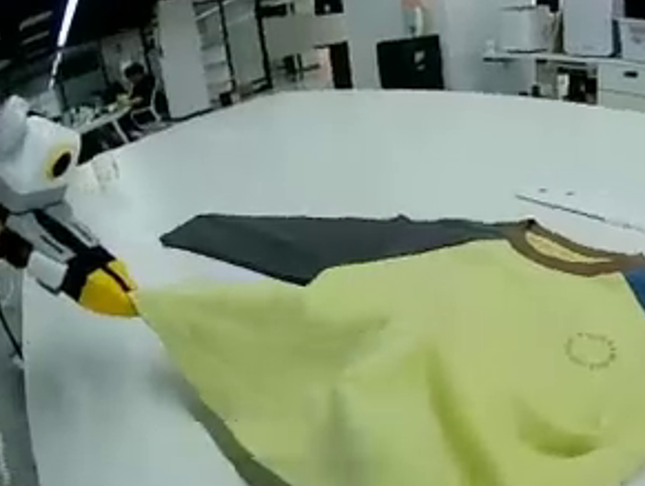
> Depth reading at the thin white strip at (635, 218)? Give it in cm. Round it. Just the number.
42
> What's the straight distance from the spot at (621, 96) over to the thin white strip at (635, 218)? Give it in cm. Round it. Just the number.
196
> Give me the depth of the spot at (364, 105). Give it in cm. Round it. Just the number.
127
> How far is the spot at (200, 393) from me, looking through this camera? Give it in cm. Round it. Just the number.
29
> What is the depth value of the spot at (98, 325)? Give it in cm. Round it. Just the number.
45
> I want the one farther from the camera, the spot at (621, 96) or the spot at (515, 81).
spot at (515, 81)
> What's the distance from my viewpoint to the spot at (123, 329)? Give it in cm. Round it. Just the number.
43
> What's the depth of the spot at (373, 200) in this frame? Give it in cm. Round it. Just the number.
59
